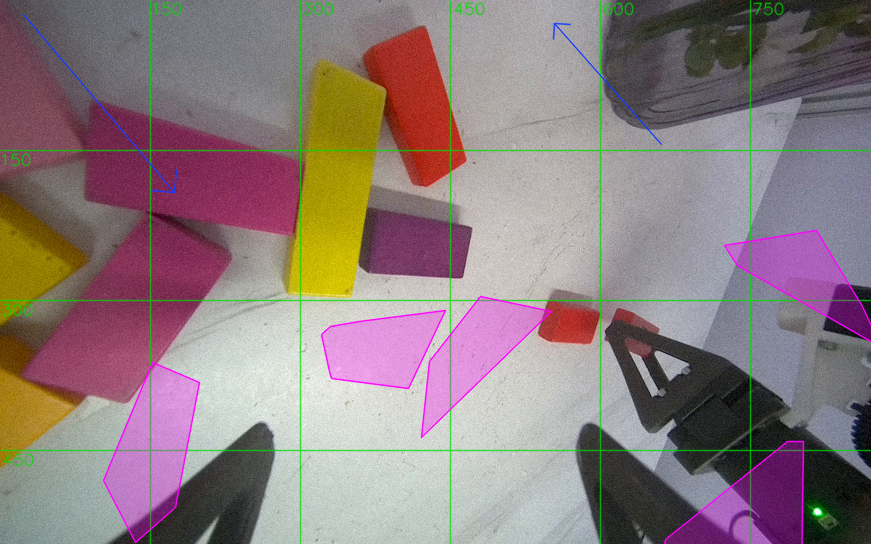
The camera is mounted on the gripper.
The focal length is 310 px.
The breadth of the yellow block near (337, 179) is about 2.8 cm.
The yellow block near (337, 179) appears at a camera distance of 13.0 cm.
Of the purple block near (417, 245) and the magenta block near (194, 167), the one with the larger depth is the purple block.
